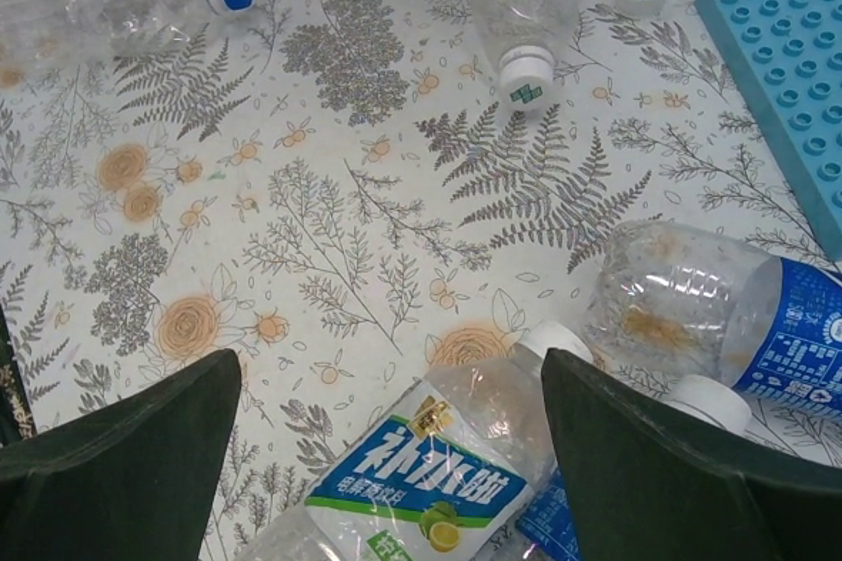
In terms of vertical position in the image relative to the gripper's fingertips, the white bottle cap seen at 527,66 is further up.
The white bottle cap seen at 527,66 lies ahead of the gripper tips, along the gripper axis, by 8.2 inches.
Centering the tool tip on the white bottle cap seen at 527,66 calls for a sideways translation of 2.8 inches to the right.
